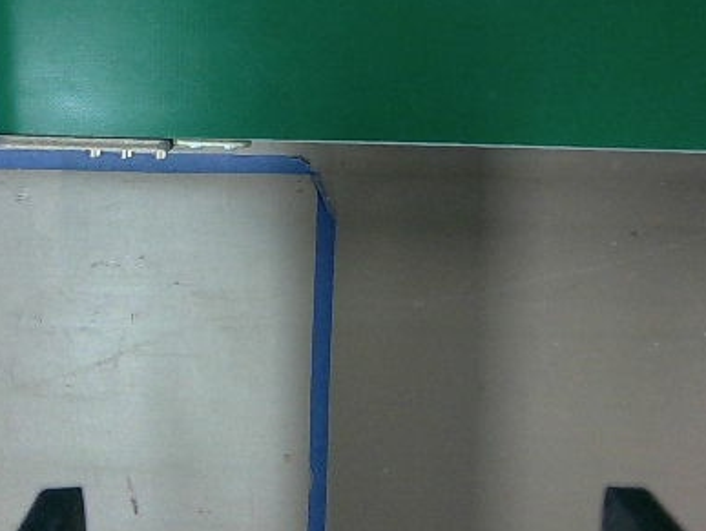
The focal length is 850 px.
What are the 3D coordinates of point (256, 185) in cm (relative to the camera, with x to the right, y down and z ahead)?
(-5.0, -4.2, 43.4)

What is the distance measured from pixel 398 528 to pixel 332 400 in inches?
3.38

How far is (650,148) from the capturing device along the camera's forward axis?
14.61 inches

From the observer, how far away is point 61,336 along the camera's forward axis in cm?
44.8

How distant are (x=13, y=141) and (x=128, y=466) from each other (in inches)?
8.08

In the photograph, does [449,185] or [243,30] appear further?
[449,185]

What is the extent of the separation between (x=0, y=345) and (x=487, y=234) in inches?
10.50

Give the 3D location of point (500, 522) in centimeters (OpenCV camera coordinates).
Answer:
(8.2, 14.4, 49.7)

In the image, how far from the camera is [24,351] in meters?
0.449

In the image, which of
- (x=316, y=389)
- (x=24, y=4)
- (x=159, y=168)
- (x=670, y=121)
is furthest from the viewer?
(x=316, y=389)

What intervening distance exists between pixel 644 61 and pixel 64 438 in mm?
351

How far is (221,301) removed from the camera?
1.476 feet

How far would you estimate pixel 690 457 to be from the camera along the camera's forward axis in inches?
19.46

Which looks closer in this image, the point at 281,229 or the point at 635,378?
the point at 281,229

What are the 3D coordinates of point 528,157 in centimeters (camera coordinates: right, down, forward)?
(9.0, -5.6, 44.1)

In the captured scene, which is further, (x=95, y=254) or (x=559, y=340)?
(x=559, y=340)

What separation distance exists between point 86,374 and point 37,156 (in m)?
0.122

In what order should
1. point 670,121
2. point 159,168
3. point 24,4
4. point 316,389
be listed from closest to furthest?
point 24,4, point 670,121, point 159,168, point 316,389

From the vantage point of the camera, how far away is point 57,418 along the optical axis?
0.460 m

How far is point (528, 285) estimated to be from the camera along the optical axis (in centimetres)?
46.0

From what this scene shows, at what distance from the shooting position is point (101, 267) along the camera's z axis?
0.440 m

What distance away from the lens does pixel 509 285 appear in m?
0.459

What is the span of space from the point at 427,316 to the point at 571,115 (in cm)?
14.2
